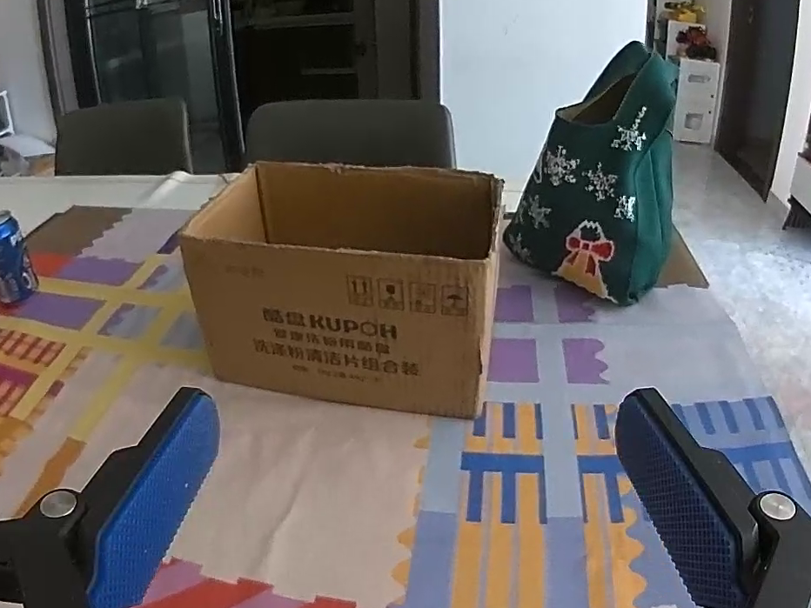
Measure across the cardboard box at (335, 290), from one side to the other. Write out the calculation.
Real size ≈ 20.4 cm
Edges: (324, 398), (348, 167)
Apparent size = √((348 − 324)² + (398 − 167)²) = 232 px
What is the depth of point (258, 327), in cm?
39.6
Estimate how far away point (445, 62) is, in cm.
149.5
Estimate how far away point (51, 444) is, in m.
0.358
